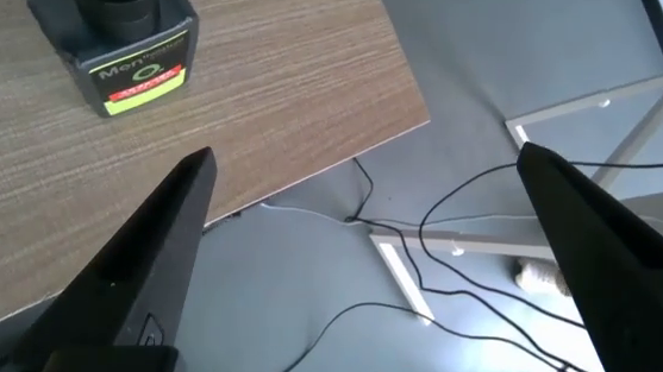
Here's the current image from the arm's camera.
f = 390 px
From the camera's viewpoint, the farther of the black bottle at (111, 31) and point (332, 202) is point (332, 202).
Point (432, 54) is at a depth of 130.5cm.
Point (266, 8) appears at a camera distance of 30.4cm.
The depth at point (348, 282) is 106.9cm.
Along the camera's viewing axis, point (206, 302) is 91.3cm out.
